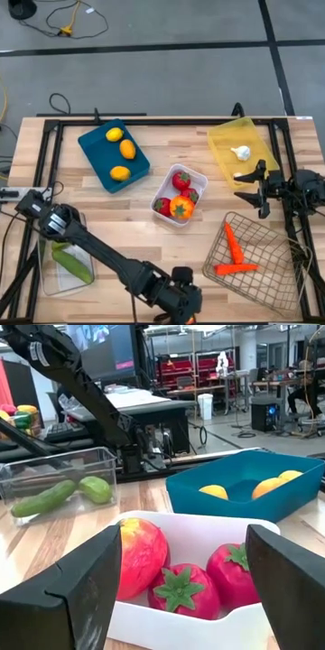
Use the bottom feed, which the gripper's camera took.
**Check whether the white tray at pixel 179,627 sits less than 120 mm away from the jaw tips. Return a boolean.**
False

